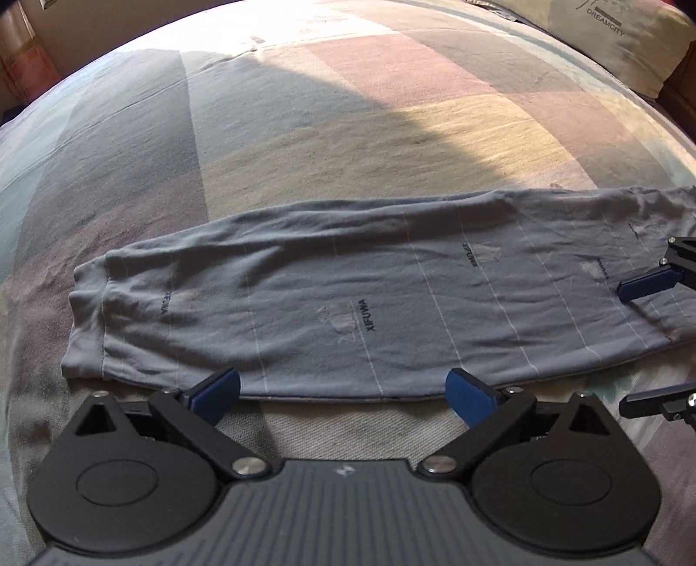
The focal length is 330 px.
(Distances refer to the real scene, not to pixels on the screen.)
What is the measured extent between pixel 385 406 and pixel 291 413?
0.047 m

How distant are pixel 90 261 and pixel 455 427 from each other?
0.277 meters

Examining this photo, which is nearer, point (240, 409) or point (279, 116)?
point (240, 409)

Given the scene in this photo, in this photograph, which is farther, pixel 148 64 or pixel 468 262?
pixel 148 64

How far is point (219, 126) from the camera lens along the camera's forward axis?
27.2cm

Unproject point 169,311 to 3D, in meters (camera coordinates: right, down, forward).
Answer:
(-0.107, 0.011, 0.178)

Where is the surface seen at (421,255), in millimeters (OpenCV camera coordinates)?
(48, -24, 198)

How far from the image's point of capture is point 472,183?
233mm

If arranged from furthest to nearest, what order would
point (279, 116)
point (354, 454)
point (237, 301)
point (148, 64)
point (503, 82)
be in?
point (148, 64) → point (503, 82) → point (279, 116) → point (237, 301) → point (354, 454)

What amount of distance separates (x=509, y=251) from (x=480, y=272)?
1.28 inches

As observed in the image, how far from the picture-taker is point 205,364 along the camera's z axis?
16.4 centimetres

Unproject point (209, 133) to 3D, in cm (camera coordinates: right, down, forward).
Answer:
(-13.1, -15.5, 26.8)

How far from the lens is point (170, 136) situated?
272mm

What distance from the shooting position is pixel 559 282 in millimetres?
191

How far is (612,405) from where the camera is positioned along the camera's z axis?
0.149 metres

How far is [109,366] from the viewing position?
161 mm

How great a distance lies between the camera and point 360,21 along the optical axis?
1.480 ft

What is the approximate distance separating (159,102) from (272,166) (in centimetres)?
25.3

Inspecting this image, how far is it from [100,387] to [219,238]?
0.421 ft

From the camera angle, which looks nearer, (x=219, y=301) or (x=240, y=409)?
(x=240, y=409)

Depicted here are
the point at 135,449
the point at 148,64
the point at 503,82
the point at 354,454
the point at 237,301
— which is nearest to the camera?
the point at 135,449

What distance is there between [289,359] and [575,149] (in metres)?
0.355

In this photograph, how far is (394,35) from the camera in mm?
405
